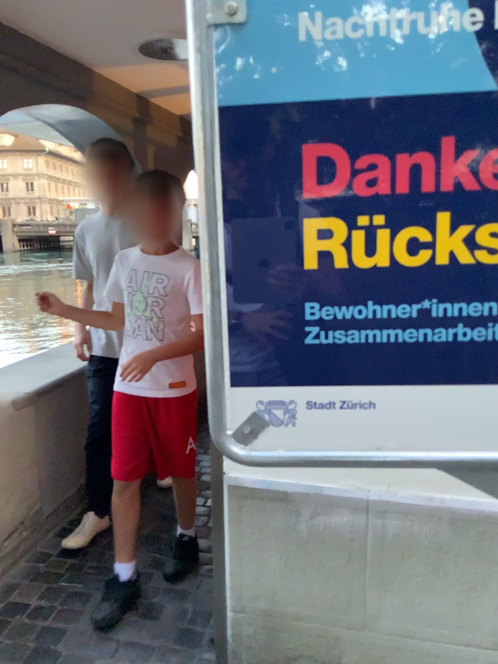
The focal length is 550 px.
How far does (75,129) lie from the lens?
3.00 meters

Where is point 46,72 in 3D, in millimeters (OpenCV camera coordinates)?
(-906, -1135, 2467)

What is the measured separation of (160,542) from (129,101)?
8.13 ft

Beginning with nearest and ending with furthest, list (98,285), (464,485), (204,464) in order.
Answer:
(464,485) < (204,464) < (98,285)

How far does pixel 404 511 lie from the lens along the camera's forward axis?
4.46 feet

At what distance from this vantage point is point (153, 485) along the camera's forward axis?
7.48ft

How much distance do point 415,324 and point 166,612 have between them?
5.46 feet

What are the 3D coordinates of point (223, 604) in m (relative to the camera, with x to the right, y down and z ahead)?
(-0.07, 0.79, 1.55)

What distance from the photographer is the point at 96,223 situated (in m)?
2.50

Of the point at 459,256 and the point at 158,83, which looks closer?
the point at 459,256

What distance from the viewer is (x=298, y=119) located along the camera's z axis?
732 millimetres

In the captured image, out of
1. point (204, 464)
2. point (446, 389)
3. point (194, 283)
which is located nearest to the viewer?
point (446, 389)

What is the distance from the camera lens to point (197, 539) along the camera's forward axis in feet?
7.07

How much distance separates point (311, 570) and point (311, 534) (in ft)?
0.35

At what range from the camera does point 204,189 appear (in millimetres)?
766

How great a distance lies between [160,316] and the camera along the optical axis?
1938mm

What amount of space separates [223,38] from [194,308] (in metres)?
1.41

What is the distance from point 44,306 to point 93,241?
2.01ft

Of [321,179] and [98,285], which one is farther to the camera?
[98,285]

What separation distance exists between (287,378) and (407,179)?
0.32 m

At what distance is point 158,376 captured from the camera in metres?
1.99

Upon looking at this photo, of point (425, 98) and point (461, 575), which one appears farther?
point (461, 575)

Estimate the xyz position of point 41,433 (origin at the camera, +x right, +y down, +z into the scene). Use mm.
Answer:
(-919, 483, 2438)
